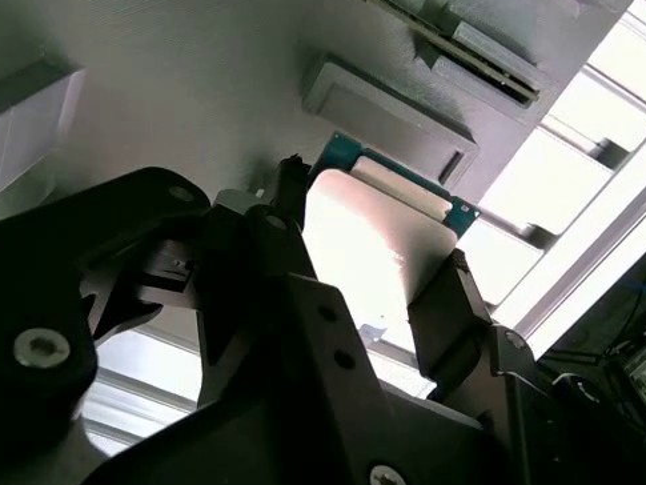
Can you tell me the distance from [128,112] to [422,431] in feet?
0.48

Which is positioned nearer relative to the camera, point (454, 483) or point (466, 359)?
point (454, 483)

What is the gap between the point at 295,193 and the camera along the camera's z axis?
0.14 meters

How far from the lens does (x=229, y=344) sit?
10.0cm

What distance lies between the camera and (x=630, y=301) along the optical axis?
3.955 ft

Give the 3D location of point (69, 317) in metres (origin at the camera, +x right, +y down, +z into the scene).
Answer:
(-0.035, 0.010, 0.072)

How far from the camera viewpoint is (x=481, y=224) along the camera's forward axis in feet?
0.68

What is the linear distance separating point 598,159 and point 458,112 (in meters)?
0.06

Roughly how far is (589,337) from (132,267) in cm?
136.0

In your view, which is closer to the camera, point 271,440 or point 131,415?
point 271,440

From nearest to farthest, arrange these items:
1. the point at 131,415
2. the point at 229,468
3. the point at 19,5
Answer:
the point at 229,468 → the point at 19,5 → the point at 131,415

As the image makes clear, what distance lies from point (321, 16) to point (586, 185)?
0.12 meters

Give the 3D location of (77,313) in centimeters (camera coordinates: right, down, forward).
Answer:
(-3.4, 1.0, 7.3)

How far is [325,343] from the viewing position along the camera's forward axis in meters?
0.08

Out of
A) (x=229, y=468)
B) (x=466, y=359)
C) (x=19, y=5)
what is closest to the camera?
(x=229, y=468)

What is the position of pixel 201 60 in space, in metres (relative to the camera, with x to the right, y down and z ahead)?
(-0.039, -0.058, 0.171)

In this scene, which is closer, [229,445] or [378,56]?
[229,445]

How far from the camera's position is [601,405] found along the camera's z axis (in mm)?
109

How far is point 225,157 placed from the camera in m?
0.19

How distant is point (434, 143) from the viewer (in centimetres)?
17.4

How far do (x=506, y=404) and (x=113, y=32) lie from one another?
6.08 inches

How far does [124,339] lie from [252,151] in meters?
0.12

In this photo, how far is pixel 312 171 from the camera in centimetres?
14.5
